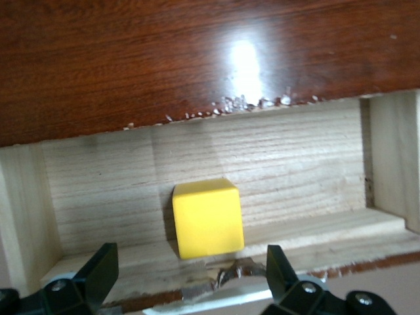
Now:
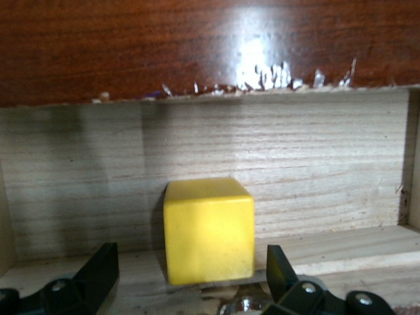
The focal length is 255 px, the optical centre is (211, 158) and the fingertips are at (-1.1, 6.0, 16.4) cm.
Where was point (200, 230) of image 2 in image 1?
[200, 215]
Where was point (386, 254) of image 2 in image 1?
[351, 228]
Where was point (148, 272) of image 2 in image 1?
[164, 254]
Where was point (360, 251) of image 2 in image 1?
[330, 227]
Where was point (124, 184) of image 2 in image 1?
[141, 189]
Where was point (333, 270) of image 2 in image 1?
[308, 243]
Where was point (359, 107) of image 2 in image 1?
[321, 115]
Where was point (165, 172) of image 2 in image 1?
[172, 178]
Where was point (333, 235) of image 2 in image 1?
[311, 219]
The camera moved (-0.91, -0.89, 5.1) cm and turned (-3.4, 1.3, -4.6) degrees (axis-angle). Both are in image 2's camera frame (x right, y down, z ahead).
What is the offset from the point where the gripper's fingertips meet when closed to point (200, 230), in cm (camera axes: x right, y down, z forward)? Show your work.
Same point in image 1: (200, 215)
Lens distortion: small
Corrected for the turn = (200, 215) rotated by (3.4, -1.3, 4.6) degrees = (190, 198)
Disparity in y = 198 - 230 = -32 px
Pixels from centre = 198 - 158 = 40 px
Depth = (focal length * move down - pixels from centre * move ahead) / disparity = (255 * (-0.89) - 40 * 5.1) / (-32) = (-226.95 - 204) / (-32) = -430.95 / (-32) = 13.5 cm
Right of the camera = (x - centre x) * depth / focal length = (200 - 211) * 13.5 / 255 = -0.6 cm
Down from the camera = (y - centre y) * depth / focal length = (230 - 158) * 13.5 / 255 = 3.8 cm
Offset = (right, down, depth) - fingertips = (-0.6, 3.8, 13.5) - (-1.1, 6.0, 16.4) = (0.5, -2.2, -2.9) cm
Between the fingers? no
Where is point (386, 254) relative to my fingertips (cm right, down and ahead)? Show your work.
Same point in image 1: (351, 228)
Lens distortion: small
Corrected for the turn = (351, 228) rotated by (3.4, -1.3, 4.6) degrees = (336, 222)
Disparity in x = 336 - 386 = -50 px
Pixels from centre = 336 - 211 = 125 px
Depth = (focal length * move right - pixels from centre * move ahead) / disparity = (255 * (-0.91) - 125 * 5.1) / (-50) = (-232.05 - 637.5) / (-50) = -869.55 / (-50) = 17.4 cm
Right of the camera ≈ 12.1 cm
Down from the camera ≈ 6.7 cm
Offset = (right, down, depth) - fingertips = (12.1, 6.7, 17.4) - (-1.1, 6.0, 16.4) = (13.2, 0.7, 1.0) cm
Between the fingers? no
